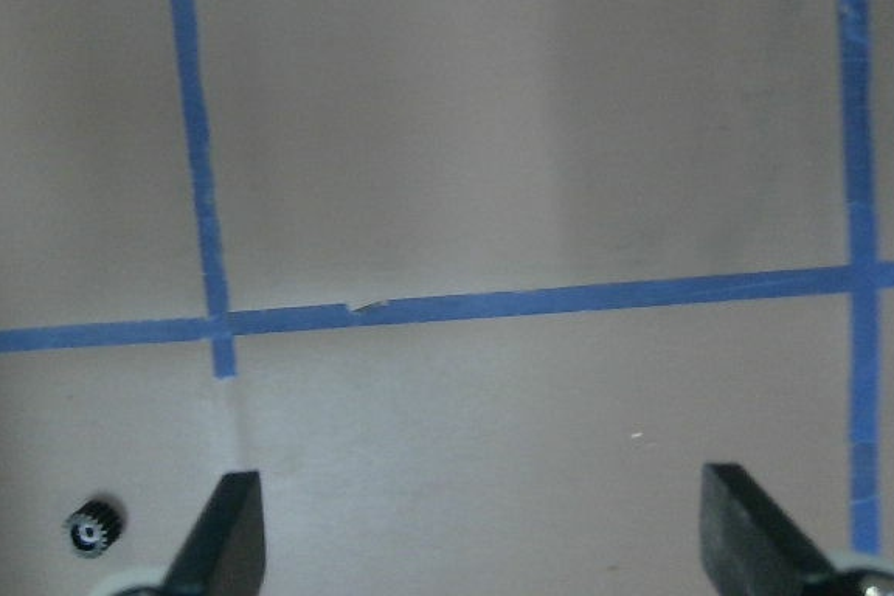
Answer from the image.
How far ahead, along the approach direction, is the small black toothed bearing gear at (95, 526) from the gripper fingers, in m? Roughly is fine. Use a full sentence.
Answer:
Along where the gripper points, the separation between its tips and the small black toothed bearing gear at (95, 526) is 0.16m.
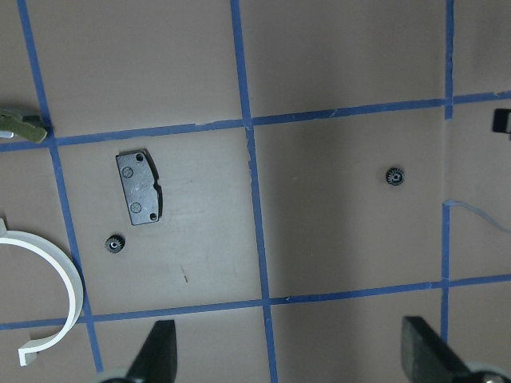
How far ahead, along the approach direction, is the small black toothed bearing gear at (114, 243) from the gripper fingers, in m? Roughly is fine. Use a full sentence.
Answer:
Along where the gripper points, the separation between its tips and the small black toothed bearing gear at (114, 243) is 0.31m.
